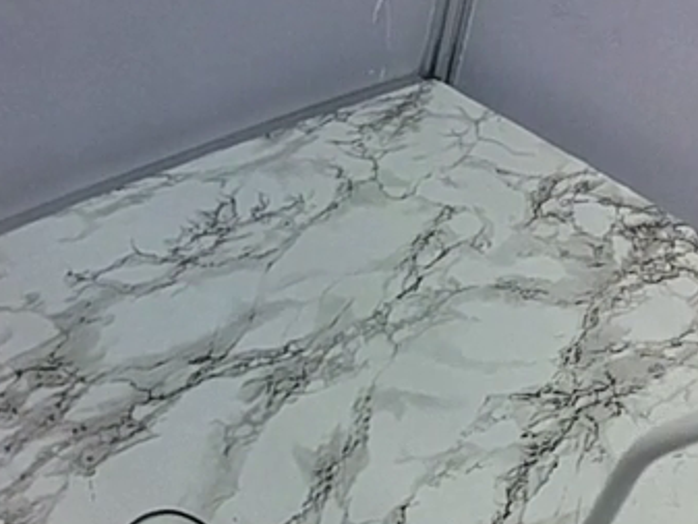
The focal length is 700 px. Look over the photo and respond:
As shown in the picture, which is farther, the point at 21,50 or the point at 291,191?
the point at 291,191

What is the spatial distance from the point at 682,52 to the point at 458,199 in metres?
0.268

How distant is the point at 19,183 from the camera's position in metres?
0.508

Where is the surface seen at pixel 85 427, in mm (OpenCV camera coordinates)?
(-151, 94, 374)

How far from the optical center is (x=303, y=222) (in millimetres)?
536

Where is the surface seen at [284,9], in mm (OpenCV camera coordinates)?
(-61, -227, 603)

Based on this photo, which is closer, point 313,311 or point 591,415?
point 591,415

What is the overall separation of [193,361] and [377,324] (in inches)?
4.86

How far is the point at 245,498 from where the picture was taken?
1.159ft

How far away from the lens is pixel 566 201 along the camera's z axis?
1.962 feet

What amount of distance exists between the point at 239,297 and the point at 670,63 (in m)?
0.461

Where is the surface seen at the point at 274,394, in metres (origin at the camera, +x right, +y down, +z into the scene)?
(-0.045, 0.078, 0.409)

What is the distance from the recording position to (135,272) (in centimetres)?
47.5

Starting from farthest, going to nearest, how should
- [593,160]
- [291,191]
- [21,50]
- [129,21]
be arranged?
1. [593,160]
2. [291,191]
3. [129,21]
4. [21,50]

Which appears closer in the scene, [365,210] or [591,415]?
[591,415]

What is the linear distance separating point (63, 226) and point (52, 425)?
0.182m

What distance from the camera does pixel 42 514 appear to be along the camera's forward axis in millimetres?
328

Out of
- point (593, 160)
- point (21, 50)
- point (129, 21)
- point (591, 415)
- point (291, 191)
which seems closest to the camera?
point (591, 415)

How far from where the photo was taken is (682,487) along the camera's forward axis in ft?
1.234

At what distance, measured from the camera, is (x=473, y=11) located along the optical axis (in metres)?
0.756

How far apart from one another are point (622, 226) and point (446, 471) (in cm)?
31.1

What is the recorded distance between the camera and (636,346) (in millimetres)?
467

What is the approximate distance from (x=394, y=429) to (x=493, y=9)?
0.527 meters
